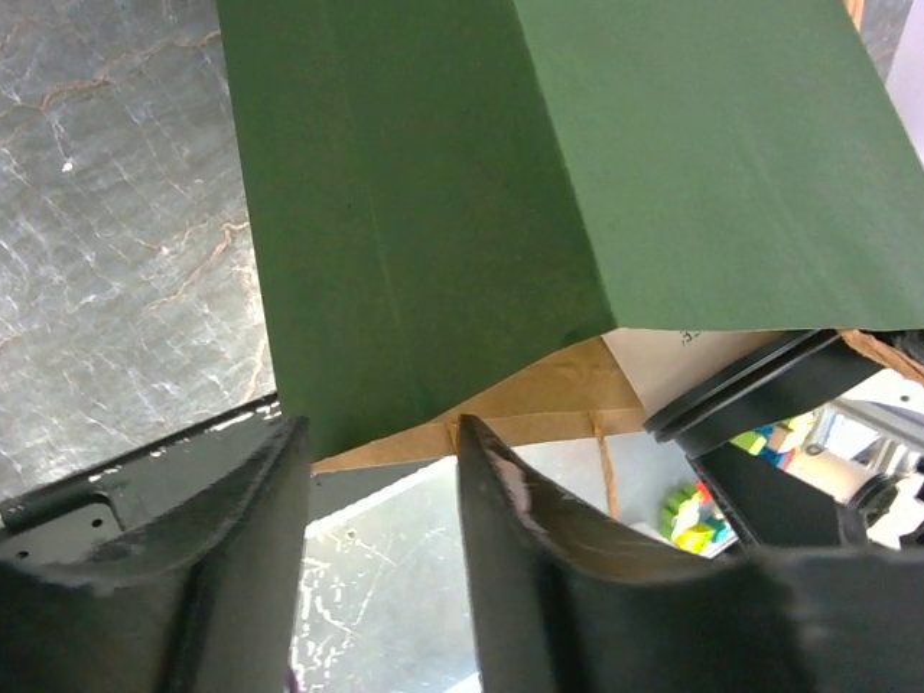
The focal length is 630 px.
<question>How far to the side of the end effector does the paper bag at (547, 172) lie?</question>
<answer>right 2.6 cm</answer>
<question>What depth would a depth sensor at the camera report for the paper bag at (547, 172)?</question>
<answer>9.6 cm</answer>
